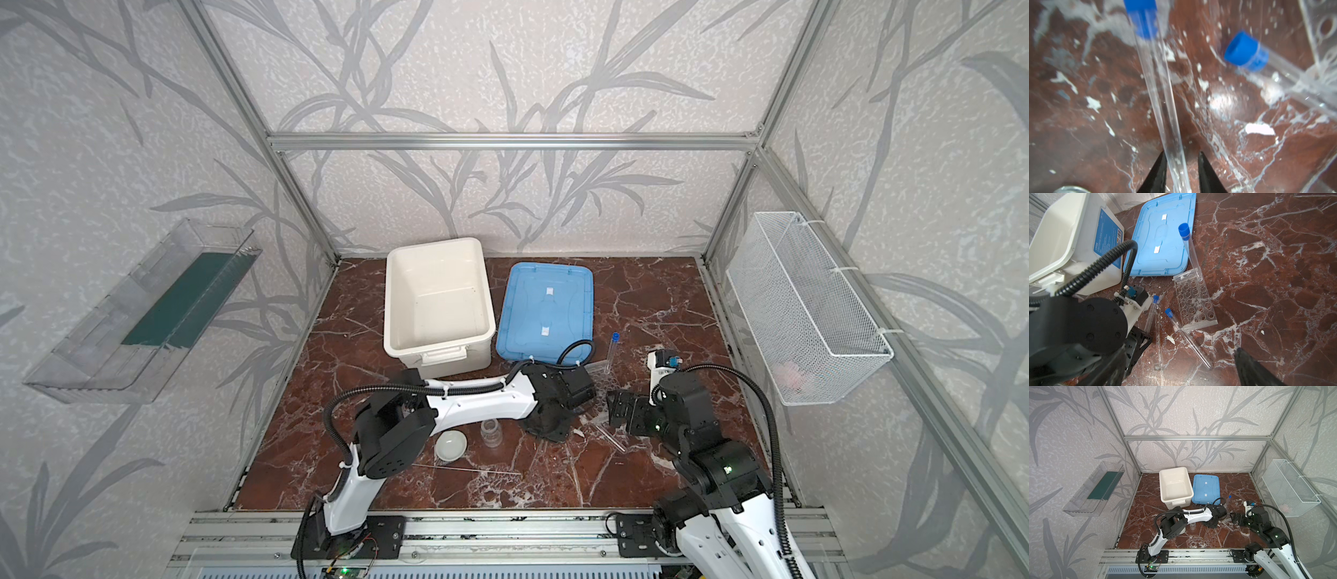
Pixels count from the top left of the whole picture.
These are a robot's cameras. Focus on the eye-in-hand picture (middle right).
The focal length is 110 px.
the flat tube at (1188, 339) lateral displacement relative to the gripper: 27 mm right
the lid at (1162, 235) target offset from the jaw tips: 55 mm left, then 77 mm up, then 378 mm forward
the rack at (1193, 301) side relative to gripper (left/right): right
